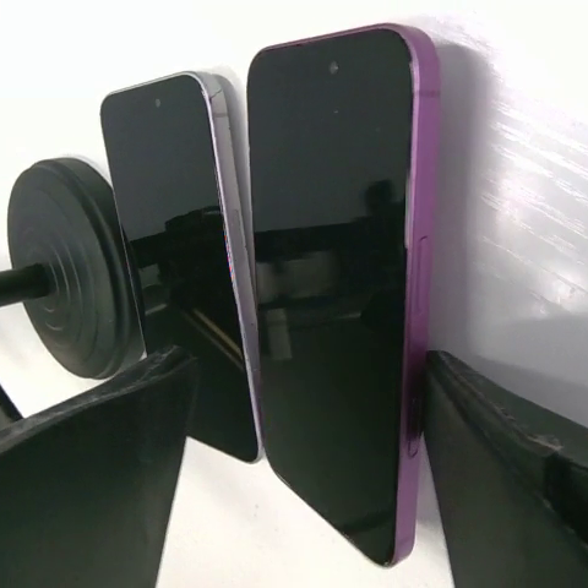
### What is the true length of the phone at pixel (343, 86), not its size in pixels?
Maybe 5.8 in.

